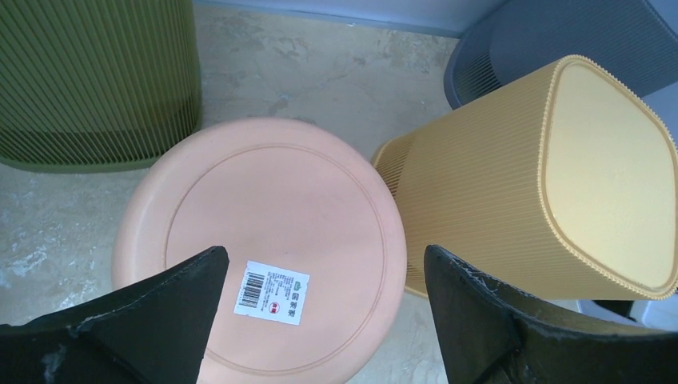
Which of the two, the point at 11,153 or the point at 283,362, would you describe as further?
the point at 11,153

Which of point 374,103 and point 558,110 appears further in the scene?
point 374,103

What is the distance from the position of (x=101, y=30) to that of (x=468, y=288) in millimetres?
249

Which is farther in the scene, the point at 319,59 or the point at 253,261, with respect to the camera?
the point at 319,59

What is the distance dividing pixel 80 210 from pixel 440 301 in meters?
0.430

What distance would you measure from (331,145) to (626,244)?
0.270m

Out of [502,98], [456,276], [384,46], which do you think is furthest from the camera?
[384,46]

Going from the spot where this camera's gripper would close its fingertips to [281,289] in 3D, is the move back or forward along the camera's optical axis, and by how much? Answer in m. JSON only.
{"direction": "forward", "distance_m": 0.074}

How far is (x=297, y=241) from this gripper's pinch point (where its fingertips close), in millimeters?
89

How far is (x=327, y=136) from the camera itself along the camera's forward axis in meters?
0.258

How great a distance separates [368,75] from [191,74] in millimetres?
341

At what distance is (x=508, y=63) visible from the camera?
552 mm

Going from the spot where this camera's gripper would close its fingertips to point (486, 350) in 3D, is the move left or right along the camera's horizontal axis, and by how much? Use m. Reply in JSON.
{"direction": "right", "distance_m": 0.045}

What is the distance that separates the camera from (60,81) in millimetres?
241

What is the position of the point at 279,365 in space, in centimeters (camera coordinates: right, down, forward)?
(-4.0, 10.5, 21.2)

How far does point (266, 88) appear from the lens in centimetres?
51.3

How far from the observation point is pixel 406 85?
24.54 inches

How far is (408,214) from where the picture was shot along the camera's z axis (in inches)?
15.95

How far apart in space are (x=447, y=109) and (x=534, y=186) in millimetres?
415

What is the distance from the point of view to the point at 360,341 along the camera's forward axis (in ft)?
0.776

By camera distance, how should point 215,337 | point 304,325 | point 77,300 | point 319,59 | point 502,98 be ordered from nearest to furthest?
point 215,337 → point 304,325 → point 502,98 → point 77,300 → point 319,59

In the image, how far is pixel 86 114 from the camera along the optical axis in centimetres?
28.7

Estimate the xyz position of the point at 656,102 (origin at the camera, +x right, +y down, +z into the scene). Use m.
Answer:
(0.531, -0.158, 0.579)

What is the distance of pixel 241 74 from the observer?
502mm

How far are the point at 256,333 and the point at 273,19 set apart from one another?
0.494 metres

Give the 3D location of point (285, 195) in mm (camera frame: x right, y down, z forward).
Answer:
(-40, 0, 237)

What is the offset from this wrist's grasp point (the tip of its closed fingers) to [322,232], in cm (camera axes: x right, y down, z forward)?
(-0.7, 0.2, 9.3)
